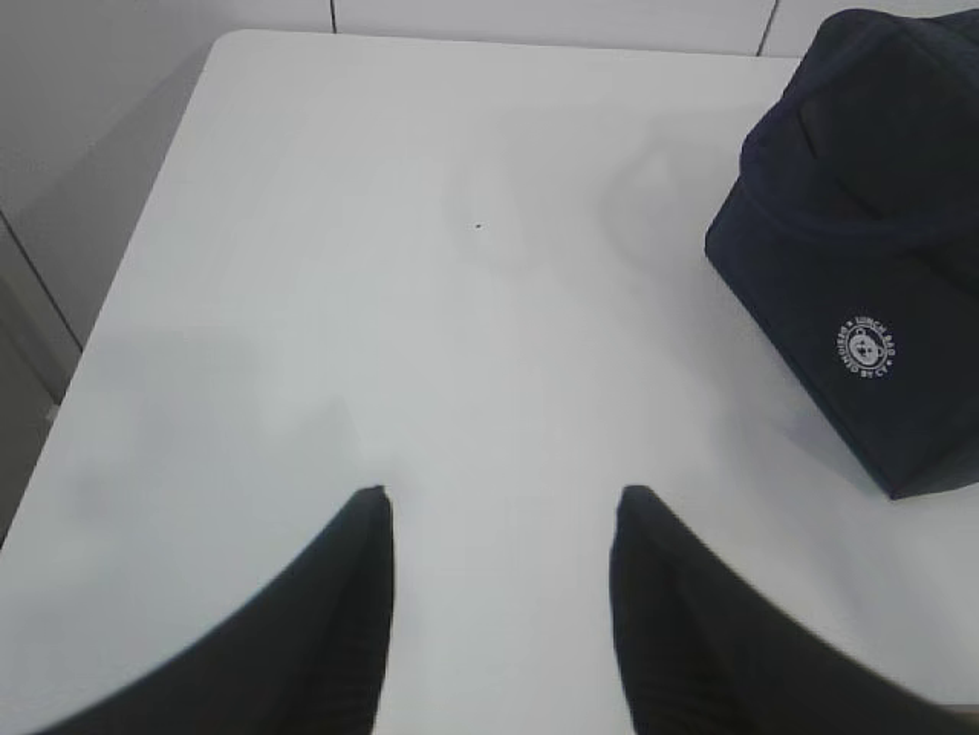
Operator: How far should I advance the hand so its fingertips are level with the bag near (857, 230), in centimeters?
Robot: 24.1
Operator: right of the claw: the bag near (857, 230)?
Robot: Yes.
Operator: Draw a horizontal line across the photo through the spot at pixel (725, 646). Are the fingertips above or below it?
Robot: Above.
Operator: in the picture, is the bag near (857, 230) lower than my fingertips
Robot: No.
